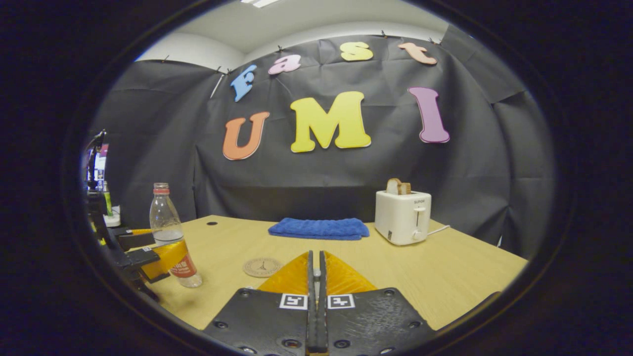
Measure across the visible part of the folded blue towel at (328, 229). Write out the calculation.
True span ≈ 36.7 cm
Opposite edges: (268, 229), (368, 229)
Apparent span = 368 - 268 = 100 px
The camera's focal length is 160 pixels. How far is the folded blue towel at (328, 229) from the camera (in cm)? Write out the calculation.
Depth = focal length * true span / apparent span = 160 * 36.7 / 100 = 58.7 cm
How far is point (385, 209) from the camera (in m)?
0.496
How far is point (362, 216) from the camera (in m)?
0.691
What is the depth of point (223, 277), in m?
0.258
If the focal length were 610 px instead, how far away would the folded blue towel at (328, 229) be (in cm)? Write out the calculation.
Depth = focal length * true span / apparent span = 610 * 36.7 / 100 = 223.9 cm
